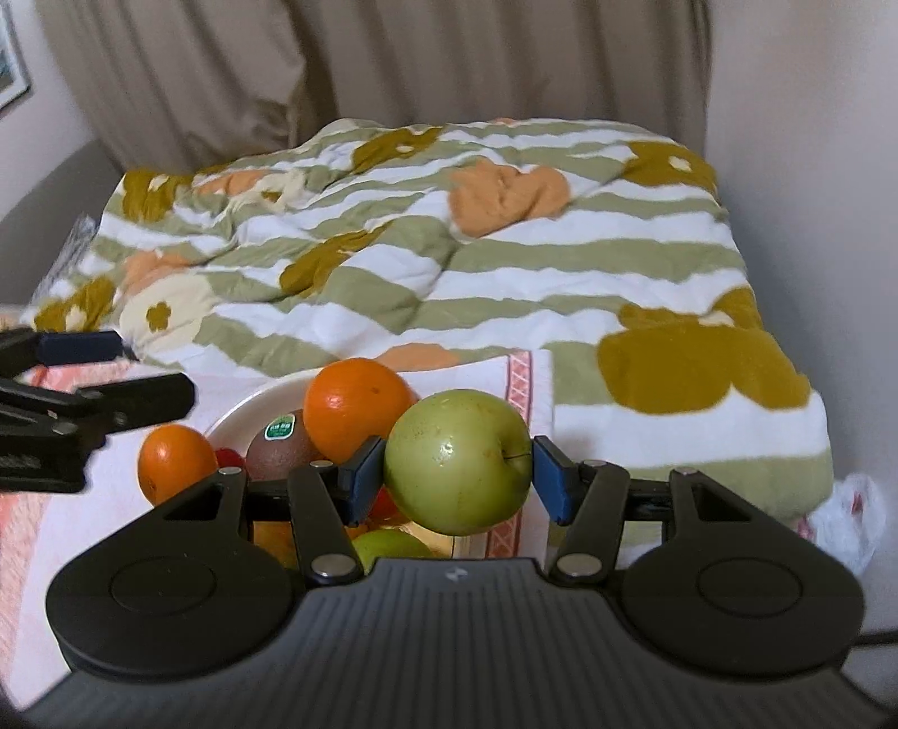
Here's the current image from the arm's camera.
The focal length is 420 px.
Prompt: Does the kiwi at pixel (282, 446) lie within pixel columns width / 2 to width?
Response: no

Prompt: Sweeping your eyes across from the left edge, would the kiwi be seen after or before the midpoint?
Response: before

